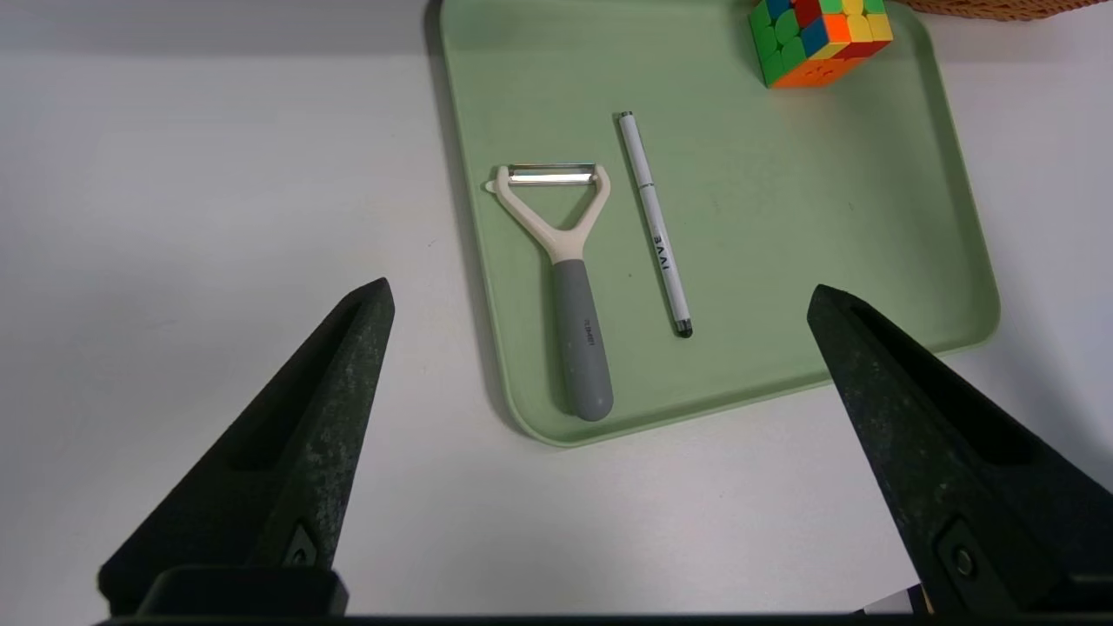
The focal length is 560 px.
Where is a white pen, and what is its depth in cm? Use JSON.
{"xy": [666, 262], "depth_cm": 32.9}
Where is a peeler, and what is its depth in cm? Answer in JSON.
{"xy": [562, 242], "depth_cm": 30.3}
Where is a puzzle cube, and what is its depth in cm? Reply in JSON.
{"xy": [817, 36], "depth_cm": 33.9}
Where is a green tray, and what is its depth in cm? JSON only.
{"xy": [813, 188], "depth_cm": 38.2}
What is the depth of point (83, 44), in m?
0.26
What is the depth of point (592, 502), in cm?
30.1
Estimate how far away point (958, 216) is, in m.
0.42
